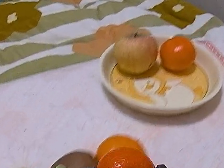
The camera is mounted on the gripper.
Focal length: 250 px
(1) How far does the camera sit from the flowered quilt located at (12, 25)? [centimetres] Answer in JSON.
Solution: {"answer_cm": 88.0}
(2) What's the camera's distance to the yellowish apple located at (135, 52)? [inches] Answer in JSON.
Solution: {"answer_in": 14.9}
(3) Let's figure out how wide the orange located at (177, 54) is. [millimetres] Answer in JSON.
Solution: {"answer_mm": 61}
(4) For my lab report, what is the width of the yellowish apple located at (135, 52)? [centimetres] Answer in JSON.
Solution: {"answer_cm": 7.4}
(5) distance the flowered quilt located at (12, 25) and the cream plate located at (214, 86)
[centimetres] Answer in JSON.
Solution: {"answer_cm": 83.2}
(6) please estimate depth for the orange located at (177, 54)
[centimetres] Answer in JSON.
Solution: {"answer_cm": 40.2}
